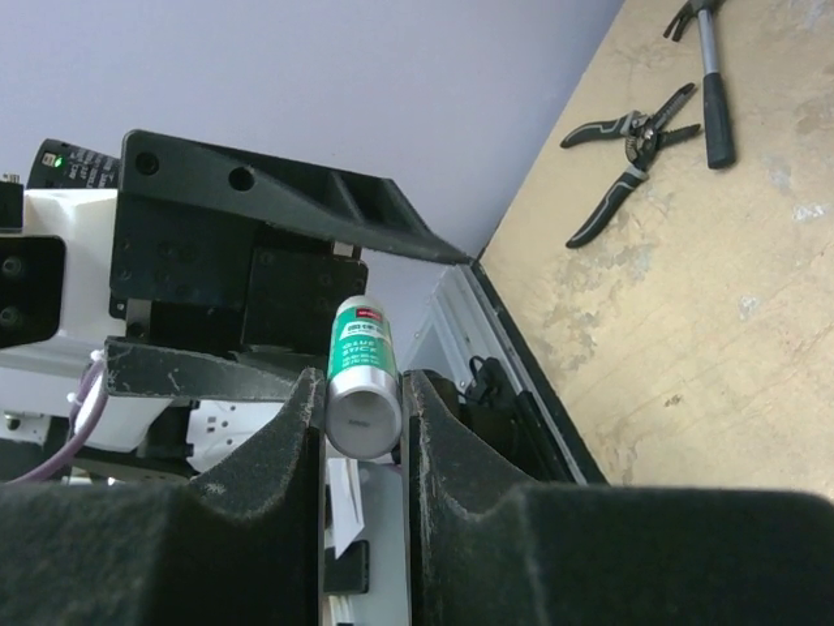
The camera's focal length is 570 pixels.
Query: gap between jaw tips and the hammer? Tell me briefly.
Result: I'd put it at 0.445 meters.
